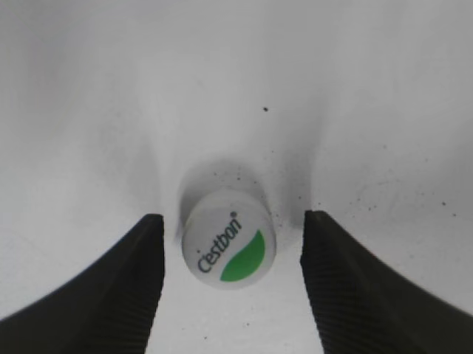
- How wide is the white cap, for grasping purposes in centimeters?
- Looks like 2.9 centimeters.
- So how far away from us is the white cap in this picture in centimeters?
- Around 11.2 centimeters.
